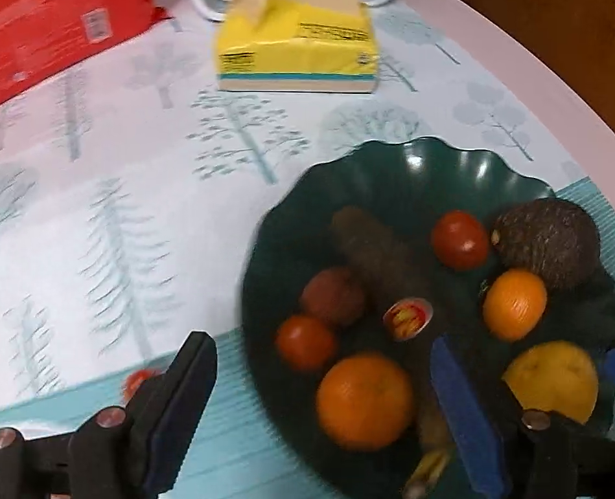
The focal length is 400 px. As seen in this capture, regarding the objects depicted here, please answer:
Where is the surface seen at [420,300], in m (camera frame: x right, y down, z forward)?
(0.054, 0.025, 0.185)

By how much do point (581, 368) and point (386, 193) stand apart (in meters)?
0.160

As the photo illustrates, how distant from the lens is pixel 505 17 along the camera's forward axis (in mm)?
1509

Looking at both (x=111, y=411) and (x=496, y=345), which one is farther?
(x=496, y=345)

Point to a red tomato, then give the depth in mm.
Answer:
(459, 238), 222 mm

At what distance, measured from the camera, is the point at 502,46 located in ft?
1.297

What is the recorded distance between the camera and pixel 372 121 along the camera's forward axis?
0.305 meters

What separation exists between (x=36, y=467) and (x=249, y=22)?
316 mm

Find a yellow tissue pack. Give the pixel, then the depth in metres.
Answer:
(295, 39), 0.279 metres

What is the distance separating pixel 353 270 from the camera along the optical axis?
0.205 metres

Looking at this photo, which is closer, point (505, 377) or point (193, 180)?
point (505, 377)

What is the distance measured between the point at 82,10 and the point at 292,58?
0.232 m

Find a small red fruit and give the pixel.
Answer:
(137,380)

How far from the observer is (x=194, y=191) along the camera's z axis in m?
0.265

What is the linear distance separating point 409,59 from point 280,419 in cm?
34.6

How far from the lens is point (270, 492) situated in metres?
0.174

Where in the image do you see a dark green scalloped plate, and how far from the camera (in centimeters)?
(426, 169), 25.9 centimeters

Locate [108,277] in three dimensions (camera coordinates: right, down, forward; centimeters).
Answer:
(-12.6, 1.8, 23.0)

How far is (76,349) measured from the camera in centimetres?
20.4

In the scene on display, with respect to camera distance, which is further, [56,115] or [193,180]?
[56,115]

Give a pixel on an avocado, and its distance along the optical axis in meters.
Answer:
(548, 241), 0.192 meters

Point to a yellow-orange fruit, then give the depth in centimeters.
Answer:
(553, 378), 15.5 centimeters

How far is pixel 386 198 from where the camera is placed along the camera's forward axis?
0.253m
